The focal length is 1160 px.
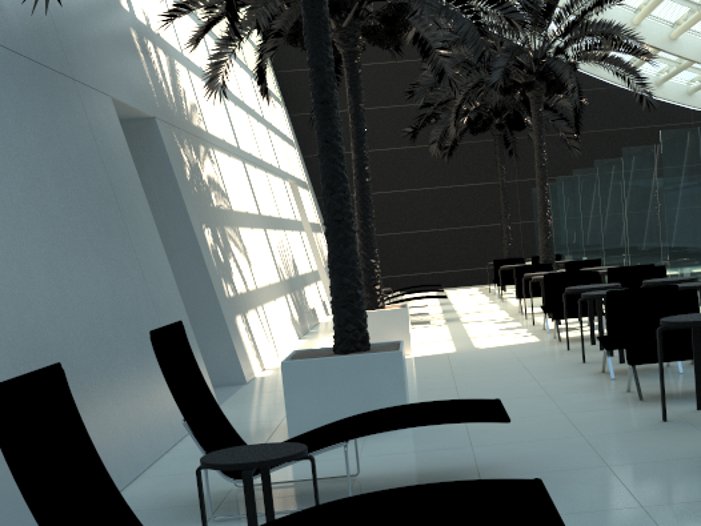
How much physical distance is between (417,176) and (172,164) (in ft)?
68.7

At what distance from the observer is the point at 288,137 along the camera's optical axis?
32069 millimetres

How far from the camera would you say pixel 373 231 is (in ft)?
52.1

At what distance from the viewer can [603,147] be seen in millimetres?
34281

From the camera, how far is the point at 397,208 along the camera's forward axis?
34654mm

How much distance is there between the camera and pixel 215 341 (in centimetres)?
1403

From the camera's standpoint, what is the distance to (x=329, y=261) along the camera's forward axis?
397 inches

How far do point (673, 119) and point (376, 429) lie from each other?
96.2ft

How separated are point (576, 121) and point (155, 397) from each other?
16646 millimetres

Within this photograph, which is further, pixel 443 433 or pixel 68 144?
pixel 68 144

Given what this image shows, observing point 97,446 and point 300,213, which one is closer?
point 97,446

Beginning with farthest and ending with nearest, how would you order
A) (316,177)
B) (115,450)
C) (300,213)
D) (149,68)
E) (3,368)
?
(316,177) → (300,213) → (149,68) → (115,450) → (3,368)

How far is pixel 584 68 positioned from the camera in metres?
33.8

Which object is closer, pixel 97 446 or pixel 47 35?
pixel 97 446

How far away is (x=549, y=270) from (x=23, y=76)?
45.3 ft

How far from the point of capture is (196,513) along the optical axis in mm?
7104

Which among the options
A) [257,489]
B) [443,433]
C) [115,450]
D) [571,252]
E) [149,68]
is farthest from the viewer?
[571,252]

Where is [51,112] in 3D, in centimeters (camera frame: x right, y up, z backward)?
(-236, 117, -970)

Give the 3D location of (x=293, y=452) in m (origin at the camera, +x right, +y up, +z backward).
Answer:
(-0.29, -0.97, -5.96)

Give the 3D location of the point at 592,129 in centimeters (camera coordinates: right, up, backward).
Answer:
(713, 391, -3427)

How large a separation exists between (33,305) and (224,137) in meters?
11.9

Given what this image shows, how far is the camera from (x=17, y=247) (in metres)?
7.78

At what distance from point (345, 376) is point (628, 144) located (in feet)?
86.7
